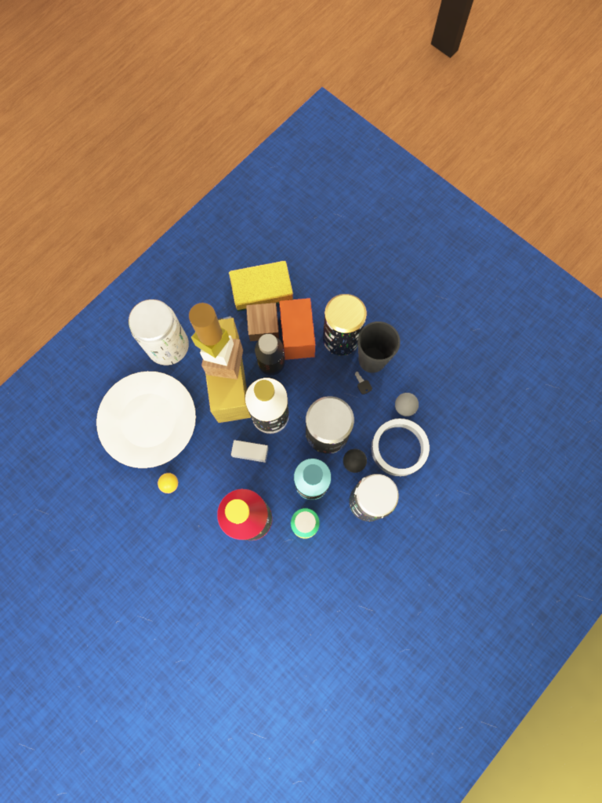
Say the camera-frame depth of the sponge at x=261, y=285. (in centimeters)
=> 103.5
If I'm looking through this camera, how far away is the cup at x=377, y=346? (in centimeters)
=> 102.2
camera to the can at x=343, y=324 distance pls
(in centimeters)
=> 91.8
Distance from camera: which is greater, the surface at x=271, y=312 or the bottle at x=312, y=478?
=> surface at x=271, y=312
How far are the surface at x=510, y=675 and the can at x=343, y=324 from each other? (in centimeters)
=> 60.6
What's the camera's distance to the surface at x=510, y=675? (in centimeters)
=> 90.5
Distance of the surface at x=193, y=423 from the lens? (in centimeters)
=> 98.8
